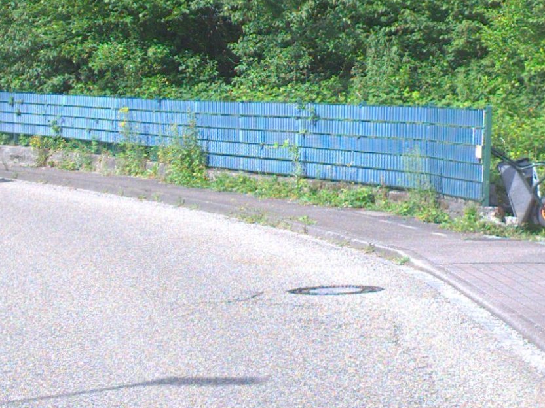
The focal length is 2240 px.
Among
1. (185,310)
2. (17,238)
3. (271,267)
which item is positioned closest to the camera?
(185,310)

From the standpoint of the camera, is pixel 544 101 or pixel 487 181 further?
pixel 544 101

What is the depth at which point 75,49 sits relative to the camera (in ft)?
139

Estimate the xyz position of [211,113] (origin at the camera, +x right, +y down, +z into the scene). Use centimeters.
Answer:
(-93, -140, 3473)

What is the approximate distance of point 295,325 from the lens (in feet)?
51.7

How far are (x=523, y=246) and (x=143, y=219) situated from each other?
24.2 feet

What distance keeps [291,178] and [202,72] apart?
33.9ft

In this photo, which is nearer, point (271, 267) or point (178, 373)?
point (178, 373)

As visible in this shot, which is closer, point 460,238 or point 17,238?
point 460,238

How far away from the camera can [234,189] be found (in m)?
32.8

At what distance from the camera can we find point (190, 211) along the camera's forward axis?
29736 mm

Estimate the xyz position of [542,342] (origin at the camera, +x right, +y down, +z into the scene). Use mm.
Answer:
(1759, 898, 14682)

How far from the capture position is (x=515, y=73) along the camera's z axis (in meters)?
35.9

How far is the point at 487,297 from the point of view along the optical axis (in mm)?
17802

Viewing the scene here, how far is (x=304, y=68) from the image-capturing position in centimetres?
3636

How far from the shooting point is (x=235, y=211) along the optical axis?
96.2 ft

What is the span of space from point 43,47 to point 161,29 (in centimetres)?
310

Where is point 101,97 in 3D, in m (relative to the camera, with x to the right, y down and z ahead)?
(-3.13, -1.93, 41.00)

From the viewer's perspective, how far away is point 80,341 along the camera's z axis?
14902mm

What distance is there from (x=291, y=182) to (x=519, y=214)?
730 centimetres

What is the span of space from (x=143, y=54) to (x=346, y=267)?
21.0m

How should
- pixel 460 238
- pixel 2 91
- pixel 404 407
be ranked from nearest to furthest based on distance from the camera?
pixel 404 407, pixel 460 238, pixel 2 91

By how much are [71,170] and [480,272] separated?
20.3 metres
